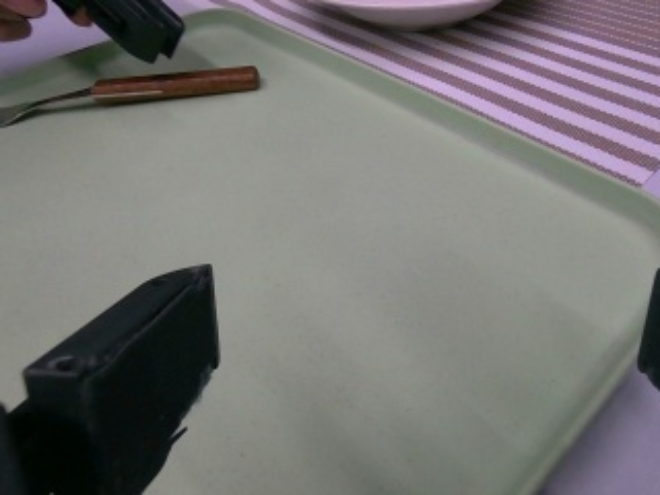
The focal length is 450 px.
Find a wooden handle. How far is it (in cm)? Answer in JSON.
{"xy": [215, 81], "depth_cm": 27.3}
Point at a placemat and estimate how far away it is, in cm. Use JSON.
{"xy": [603, 77], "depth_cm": 26.7}
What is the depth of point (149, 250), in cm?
19.3
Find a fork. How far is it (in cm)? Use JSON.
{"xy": [178, 85], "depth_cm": 27.3}
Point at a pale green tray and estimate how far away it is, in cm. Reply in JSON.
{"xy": [436, 260], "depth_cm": 17.8}
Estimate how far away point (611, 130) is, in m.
0.231
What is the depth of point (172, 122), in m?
0.260
